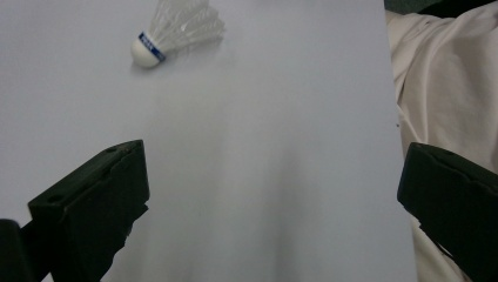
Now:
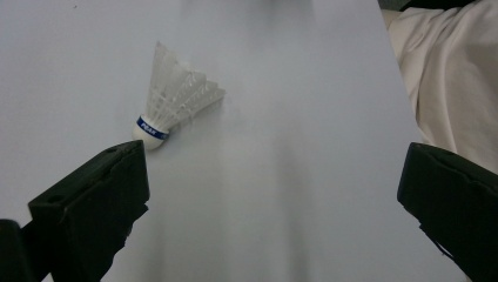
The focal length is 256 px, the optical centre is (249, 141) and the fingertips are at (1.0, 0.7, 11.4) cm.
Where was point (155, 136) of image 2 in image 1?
[152, 52]
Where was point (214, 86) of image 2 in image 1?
[221, 25]
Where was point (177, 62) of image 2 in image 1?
out of view
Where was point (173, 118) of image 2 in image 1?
[174, 43]
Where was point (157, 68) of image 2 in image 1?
out of view
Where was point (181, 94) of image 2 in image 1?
[191, 23]
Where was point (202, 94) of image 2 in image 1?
[209, 29]
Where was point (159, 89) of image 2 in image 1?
[170, 13]
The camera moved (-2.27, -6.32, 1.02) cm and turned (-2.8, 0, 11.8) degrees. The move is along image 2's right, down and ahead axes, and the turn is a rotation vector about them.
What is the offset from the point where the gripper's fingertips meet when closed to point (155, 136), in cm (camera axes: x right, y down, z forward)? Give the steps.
In image 1: (152, 52)
Lens distortion: small
Corrected for the turn = (152, 52) rotated by (2.8, 0, -11.8) degrees = (133, 60)
Shift in y = 60 - 136 = -76 px
Pixels from centre = 60 - 141 = -81 px
Depth = (focal length * move down - pixels from centre * move ahead) / shift = (256 * (-6.32) - (-81) * 1.02) / (-76) = (-1617.92 - (-82.62)) / (-76) = -1535.3 / (-76) = 20.2 cm
Right of the camera = (x - centre x) * depth / focal length = (155 - 249) * 20.2 / 256 = -7.4 cm
Down from the camera = (y - centre y) * depth / focal length = (136 - 141) * 20.2 / 256 = -0.4 cm
Offset = (right, down, depth) - fingertips = (-7.4, -0.4, 20.2) - (1.0, 0.7, 11.4) = (-8.4, -1.1, 8.8) cm
Between the fingers? no
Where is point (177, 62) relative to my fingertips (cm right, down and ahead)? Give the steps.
In image 1: out of view, so can't triangulate
Depth by eye ≈ 17.6 cm
Right of the camera = (x - centre x) * depth / focal length = (177 - 249) * 17.6 / 256 = -5.0 cm
Down from the camera = (y - centre y) * depth / focal length = (62 - 141) * 17.6 / 256 = -5.4 cm
Offset = (right, down, depth) - fingertips = (-5.0, -5.4, 17.6) - (1.0, 0.7, 11.4) = (-6.0, -6.1, 6.2) cm
Between the fingers? no
